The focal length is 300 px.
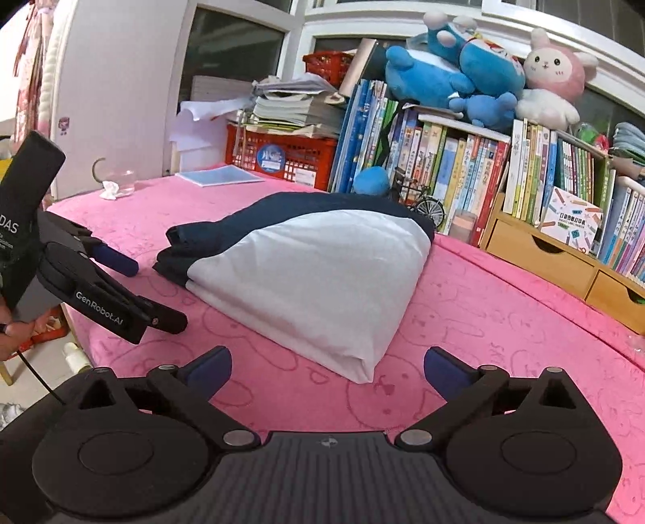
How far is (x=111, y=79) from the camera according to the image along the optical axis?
1.396ft

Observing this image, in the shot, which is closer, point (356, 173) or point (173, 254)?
point (173, 254)

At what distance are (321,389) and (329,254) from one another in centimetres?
13.9

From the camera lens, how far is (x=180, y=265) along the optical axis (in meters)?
0.254

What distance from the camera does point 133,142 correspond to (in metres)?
0.552

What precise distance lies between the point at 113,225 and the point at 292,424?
390 mm

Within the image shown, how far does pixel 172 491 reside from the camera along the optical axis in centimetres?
3.8

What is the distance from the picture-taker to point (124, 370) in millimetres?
170

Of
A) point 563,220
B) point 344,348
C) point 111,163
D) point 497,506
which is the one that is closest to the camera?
point 497,506

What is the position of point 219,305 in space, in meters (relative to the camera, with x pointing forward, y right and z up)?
(0.243, -0.093, -0.023)

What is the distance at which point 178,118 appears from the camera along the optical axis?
24.63 inches

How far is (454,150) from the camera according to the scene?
550 millimetres

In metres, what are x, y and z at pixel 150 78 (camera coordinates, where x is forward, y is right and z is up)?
(0.503, -0.420, 0.473)

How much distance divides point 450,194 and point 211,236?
1.619 ft

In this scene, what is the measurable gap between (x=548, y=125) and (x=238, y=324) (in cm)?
65.2

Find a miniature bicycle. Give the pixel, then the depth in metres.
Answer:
[423,200], 0.606 metres

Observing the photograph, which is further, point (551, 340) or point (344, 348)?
point (551, 340)

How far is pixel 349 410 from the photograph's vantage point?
0.186 meters
